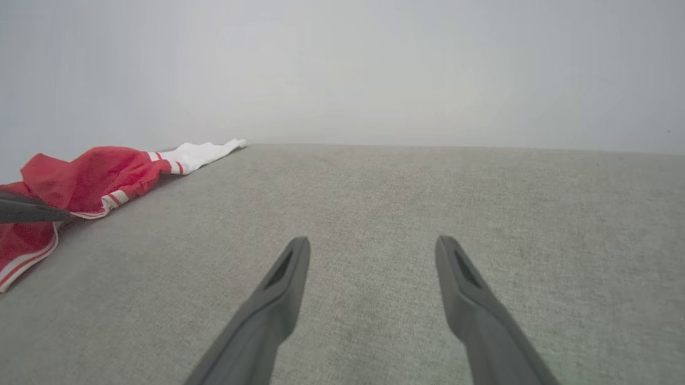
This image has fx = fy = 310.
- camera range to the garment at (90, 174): 35.6 cm
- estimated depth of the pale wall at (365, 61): 44.6 cm
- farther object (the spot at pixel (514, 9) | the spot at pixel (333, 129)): The spot at pixel (333, 129)
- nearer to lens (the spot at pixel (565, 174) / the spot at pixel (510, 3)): The spot at pixel (565, 174)
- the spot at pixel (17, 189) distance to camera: 30.5 cm
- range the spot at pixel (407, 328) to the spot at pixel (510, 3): 37.8 cm
